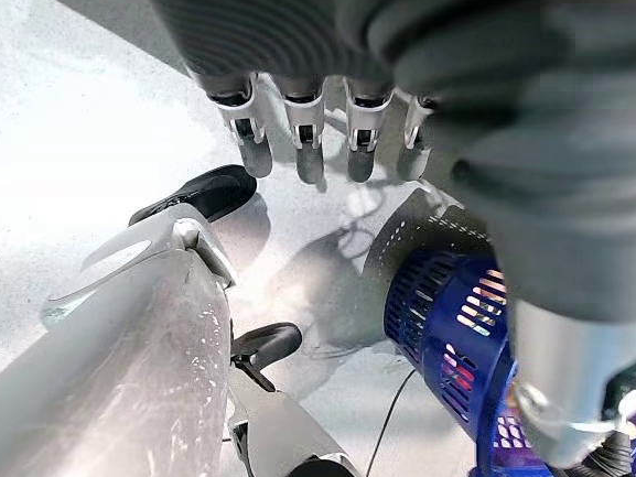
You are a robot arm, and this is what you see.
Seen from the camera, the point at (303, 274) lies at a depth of 638 mm.
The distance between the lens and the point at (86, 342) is 135 mm.
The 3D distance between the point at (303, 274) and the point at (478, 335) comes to 317 mm.
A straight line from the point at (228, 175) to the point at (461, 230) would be 472 mm long.
